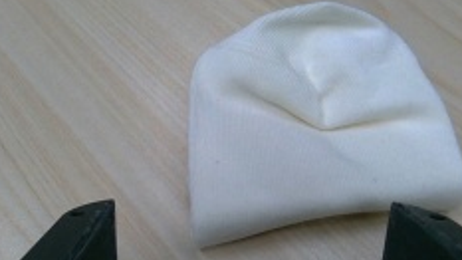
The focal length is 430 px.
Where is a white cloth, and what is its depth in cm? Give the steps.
Pixel: (324, 139)
Opposite edges: (189, 136), (436, 97)
Apparent size = √((436 - 189)² + (136 - 97)²) = 250 px
True size ≈ 8.1 cm
Distance from the camera = focal length × true size / apparent size = 430 × 8.1 / 250 = 13.9 cm
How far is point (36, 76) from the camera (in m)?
0.17
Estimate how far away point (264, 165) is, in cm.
13.4
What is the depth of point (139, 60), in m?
0.17
